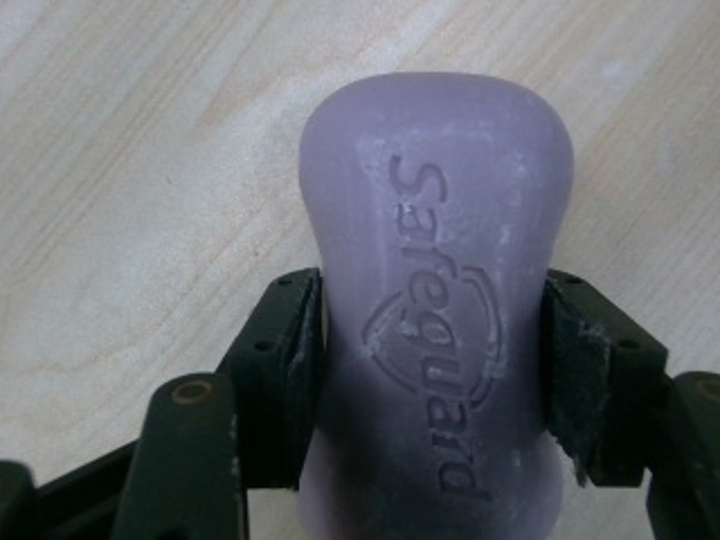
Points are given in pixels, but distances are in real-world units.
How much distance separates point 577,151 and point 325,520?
0.313 ft

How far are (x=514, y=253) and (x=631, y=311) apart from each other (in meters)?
0.05

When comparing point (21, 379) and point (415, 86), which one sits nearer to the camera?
point (415, 86)

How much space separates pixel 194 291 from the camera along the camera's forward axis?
0.11m

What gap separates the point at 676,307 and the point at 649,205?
25 mm

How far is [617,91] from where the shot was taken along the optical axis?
0.11 meters

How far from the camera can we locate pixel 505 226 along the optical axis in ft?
0.25

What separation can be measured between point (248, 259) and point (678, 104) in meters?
0.11

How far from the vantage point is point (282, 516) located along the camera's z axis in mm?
97

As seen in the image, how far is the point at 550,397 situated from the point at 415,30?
0.09 metres

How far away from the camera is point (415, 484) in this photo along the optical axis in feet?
0.26

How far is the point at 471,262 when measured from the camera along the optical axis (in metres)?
0.08

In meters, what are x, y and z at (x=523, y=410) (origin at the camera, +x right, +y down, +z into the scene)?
(0.028, 0.024, 0.081)

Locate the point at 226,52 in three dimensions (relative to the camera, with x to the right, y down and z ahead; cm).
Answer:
(-3.1, -5.0, 11.3)

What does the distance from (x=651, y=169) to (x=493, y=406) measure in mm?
74

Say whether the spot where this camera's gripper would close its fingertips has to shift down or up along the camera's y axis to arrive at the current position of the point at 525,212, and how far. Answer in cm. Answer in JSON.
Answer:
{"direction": "up", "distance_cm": 1.7}

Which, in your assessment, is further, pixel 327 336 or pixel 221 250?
pixel 221 250

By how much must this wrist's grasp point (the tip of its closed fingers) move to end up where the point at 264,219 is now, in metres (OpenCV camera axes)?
(-0.037, -0.019, 0.000)

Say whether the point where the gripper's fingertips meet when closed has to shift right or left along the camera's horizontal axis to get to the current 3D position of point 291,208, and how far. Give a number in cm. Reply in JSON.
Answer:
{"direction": "left", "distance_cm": 3.1}

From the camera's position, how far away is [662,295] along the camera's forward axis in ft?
0.37

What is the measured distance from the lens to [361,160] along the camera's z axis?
7.9 centimetres

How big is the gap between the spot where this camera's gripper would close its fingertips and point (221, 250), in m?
0.05

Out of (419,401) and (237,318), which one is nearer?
(419,401)

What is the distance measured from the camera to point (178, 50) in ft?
0.37

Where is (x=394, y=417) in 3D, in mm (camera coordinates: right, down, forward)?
(6, 24, 80)
